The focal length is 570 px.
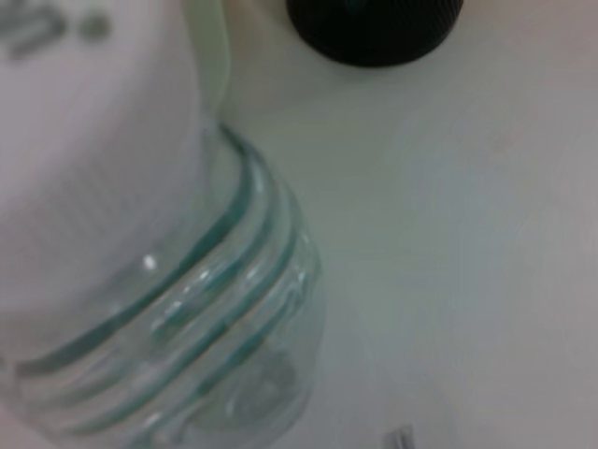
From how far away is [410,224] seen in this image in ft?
0.727

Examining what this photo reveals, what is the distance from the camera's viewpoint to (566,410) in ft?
0.647

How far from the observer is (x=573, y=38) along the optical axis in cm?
25.1

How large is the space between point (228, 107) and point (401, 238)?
0.091m

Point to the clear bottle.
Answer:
[187,317]

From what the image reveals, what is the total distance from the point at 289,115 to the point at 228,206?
0.050m

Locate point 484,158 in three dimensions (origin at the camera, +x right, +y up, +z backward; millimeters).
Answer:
(77, 28, -231)

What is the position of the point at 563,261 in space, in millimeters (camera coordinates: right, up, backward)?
(102, -13, -216)

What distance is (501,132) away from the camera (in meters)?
0.235

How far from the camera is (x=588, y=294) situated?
21.1 centimetres

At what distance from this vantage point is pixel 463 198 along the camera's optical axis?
8.86 inches

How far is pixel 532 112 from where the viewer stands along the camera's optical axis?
23.8 centimetres

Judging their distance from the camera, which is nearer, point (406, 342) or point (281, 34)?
point (406, 342)

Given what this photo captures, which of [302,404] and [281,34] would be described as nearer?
[302,404]

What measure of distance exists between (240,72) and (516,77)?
0.118 m

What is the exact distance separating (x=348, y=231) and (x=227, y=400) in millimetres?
77

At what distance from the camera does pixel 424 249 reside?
0.218 meters
